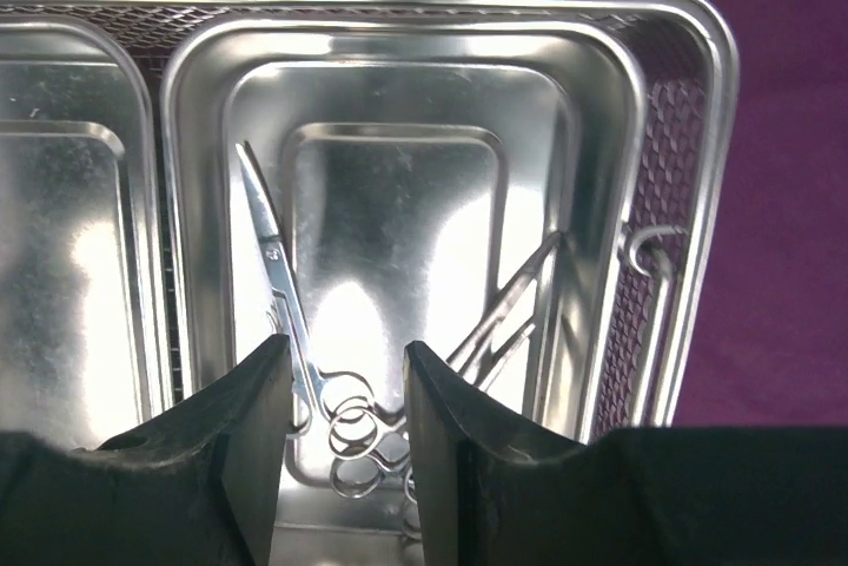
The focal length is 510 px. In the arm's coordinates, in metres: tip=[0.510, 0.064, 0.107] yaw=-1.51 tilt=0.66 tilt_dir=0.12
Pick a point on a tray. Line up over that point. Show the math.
Tray: at (13, 300)
Spot straight below the gripper: (357, 290)
Offset right in the image ~ -0.163 m
Offset up in the image ~ -0.006 m
Image right, in the arm's axes = (cos(yaw), sin(yaw)) = (cos(-1.51), sin(-1.51)) = (0.061, -0.998)
Image up, in the arm's axes = (-sin(yaw), cos(yaw)) = (0.998, 0.061)
Move = offset right * image right + offset up * image up = -0.163 * (0.061, -0.998) + (-0.006) * (0.998, 0.061) = (-0.016, 0.162) m
New position = tip + move = (0.510, 0.064) + (-0.016, 0.162) = (0.494, 0.226) m
Length of the move = sqrt((-0.016)**2 + 0.162**2) = 0.163 m
Lined up already (within 0.02 m)? 0.163 >= 0.02, so no
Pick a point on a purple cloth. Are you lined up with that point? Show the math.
Purple cloth: at (775, 347)
Spot straight below the gripper: (357, 290)
Offset right in the image ~ 0.193 m
Offset up in the image ~ -0.026 m
Image right, in the arm's axes = (cos(yaw), sin(yaw)) = (cos(-1.51), sin(-1.51)) = (0.061, -0.998)
Image up, in the arm's axes = (-sin(yaw), cos(yaw)) = (0.998, 0.061)
Move = offset right * image right + offset up * image up = 0.193 * (0.061, -0.998) + (-0.026) * (0.998, 0.061) = (-0.014, -0.194) m
New position = tip + move = (0.510, 0.064) + (-0.014, -0.194) = (0.496, -0.130) m
Length of the move = sqrt((-0.014)**2 + (-0.194)**2) = 0.195 m
Lined up (within 0.02 m)? 0.195 >= 0.02, so no
